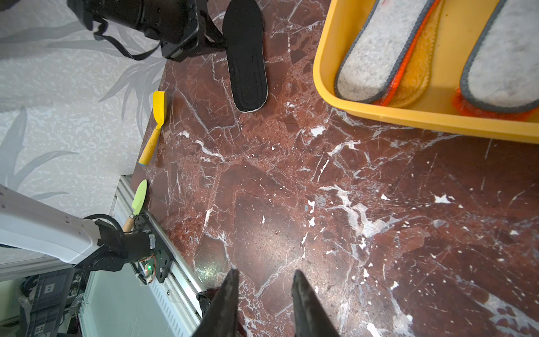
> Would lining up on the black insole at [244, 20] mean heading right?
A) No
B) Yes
A
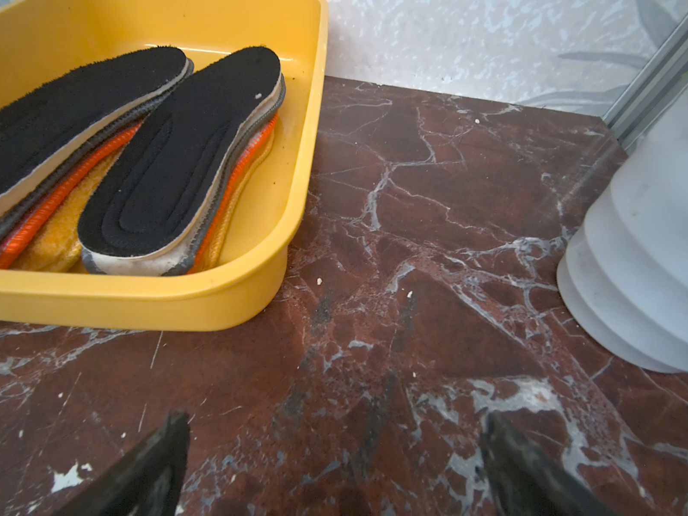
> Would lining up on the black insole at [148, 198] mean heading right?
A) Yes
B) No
B
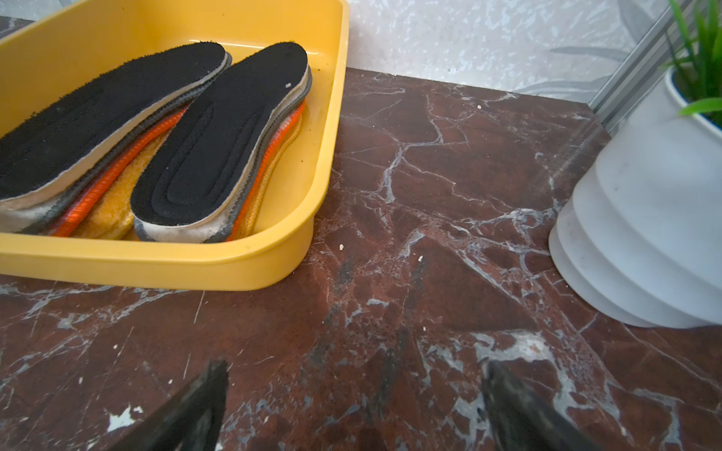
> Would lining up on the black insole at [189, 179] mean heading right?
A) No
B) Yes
A
